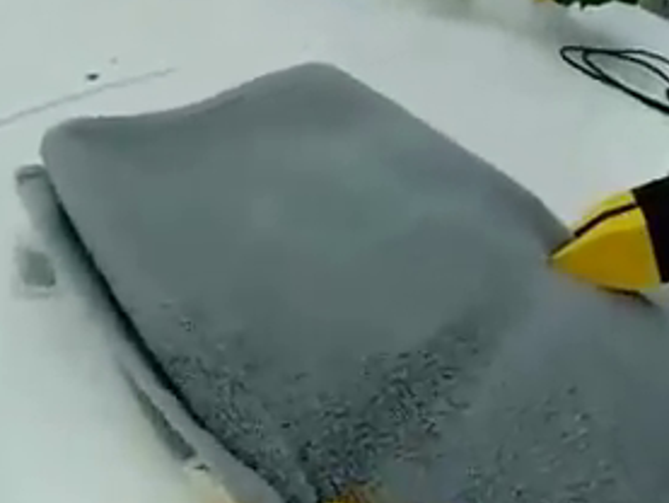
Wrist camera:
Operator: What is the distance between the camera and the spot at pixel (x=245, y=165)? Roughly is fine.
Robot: Around 20 centimetres.
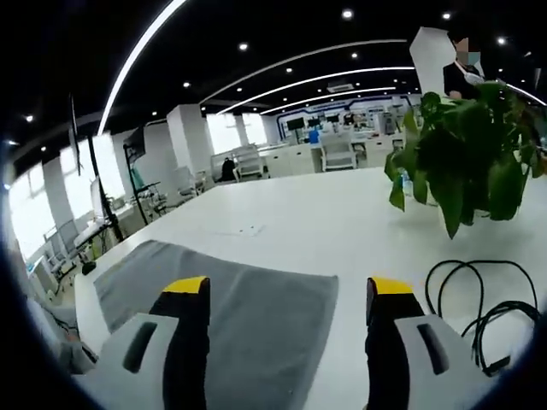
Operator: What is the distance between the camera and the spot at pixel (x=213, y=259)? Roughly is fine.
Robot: Around 40 centimetres.
